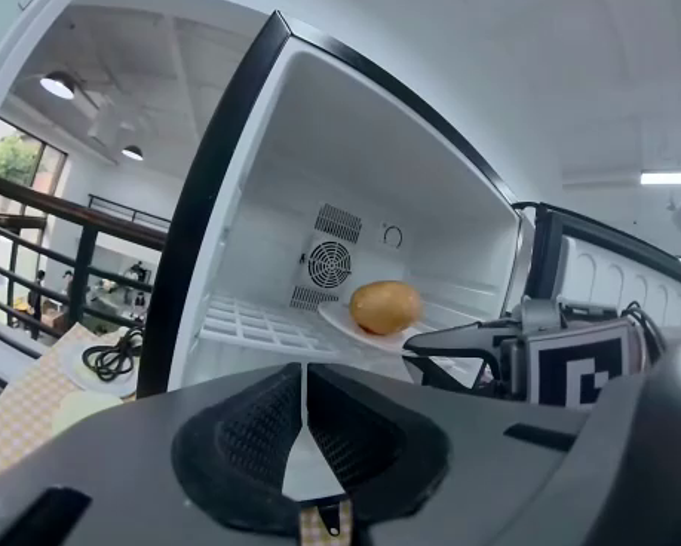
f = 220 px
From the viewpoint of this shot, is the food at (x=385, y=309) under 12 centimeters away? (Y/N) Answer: N.
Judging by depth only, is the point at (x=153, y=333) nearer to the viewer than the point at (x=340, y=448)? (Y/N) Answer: N.
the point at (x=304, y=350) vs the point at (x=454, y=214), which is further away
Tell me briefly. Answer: The point at (x=454, y=214), by depth.
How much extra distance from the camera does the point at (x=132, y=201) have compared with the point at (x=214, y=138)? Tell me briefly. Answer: 304 centimeters, approximately.
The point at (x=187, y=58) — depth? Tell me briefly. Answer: Somewhere near 170 centimeters.
